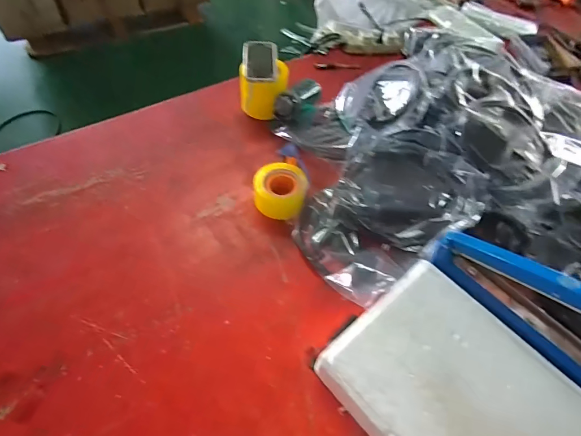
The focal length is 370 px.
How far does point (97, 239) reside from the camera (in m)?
0.749

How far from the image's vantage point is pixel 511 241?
2.455ft

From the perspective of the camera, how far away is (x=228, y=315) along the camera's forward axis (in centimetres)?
66.9

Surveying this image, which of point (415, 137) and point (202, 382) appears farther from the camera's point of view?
point (415, 137)

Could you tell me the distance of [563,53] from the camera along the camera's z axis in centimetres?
120.5

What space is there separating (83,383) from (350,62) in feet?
3.591

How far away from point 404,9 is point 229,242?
128.1 cm

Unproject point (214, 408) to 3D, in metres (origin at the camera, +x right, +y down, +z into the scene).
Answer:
(-0.119, 0.298, 0.576)

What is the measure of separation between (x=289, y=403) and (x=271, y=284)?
20.9 cm

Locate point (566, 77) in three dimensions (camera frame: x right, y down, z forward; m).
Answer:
(0.898, -0.460, 1.198)

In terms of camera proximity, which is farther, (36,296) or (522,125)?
(522,125)

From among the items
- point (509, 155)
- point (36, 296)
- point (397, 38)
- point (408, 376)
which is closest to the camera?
point (408, 376)

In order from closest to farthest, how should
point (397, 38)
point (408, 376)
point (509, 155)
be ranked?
point (408, 376) → point (509, 155) → point (397, 38)

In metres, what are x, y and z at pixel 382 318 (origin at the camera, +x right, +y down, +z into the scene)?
(0.152, 0.166, 0.607)

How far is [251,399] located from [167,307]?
0.721ft

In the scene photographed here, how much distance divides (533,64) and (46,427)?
150.5 centimetres

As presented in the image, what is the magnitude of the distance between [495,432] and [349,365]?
8.47 inches

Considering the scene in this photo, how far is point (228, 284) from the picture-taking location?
70.2cm

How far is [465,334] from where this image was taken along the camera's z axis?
1.996ft

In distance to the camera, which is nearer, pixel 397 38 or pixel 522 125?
pixel 522 125

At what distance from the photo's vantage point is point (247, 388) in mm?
599

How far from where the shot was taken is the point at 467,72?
897 millimetres

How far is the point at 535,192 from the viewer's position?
75.0 centimetres
